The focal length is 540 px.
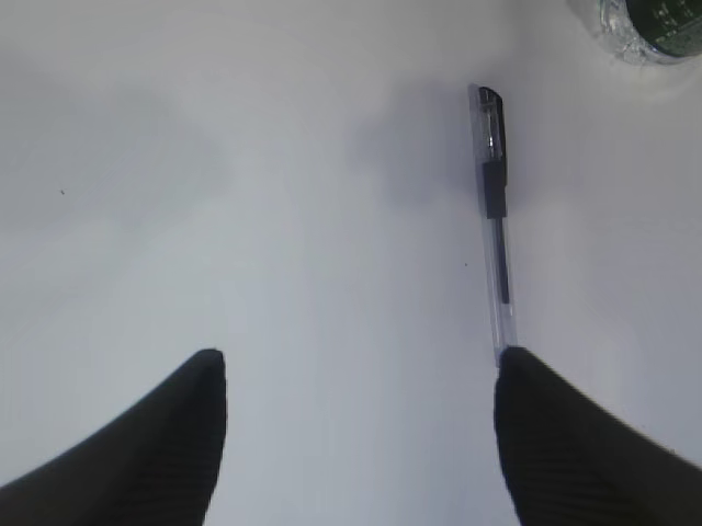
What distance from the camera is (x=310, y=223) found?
0.920ft

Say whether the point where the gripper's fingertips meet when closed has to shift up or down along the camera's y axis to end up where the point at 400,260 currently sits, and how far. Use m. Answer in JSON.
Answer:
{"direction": "up", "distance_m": 0.024}

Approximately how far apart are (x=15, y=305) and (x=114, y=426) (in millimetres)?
223

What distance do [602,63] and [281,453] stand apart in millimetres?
268

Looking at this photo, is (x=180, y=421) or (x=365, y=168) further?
(x=365, y=168)

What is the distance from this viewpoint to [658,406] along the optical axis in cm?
30.1

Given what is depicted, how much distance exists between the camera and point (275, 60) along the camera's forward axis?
27.6 centimetres

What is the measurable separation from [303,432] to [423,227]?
0.411 feet

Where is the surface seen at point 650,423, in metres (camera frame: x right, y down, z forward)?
(0.166, 0.099, 0.301)

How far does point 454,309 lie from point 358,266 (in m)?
0.057

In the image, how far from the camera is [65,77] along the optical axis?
0.877 ft

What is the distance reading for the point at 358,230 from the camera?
0.928 ft

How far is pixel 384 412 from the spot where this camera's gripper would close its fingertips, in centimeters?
17.7

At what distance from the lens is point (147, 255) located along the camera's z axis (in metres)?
0.274

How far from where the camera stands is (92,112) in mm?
269

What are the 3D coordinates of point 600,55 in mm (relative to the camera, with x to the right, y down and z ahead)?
(133, -102, 291)

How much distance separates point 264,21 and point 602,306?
0.768 ft

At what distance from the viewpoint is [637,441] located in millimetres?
81

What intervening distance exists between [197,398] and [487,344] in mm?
218

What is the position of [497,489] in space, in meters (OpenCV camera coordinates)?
(0.079, 0.132, 0.294)

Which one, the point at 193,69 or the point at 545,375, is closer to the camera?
the point at 545,375

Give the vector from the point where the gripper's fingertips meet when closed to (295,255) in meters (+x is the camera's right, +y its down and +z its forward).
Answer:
(-0.031, -0.026, 0.160)

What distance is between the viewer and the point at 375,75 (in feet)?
0.921

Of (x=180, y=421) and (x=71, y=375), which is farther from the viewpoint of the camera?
(x=71, y=375)

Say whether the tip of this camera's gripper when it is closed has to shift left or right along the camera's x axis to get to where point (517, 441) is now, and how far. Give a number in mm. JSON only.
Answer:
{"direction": "right", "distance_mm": 30}
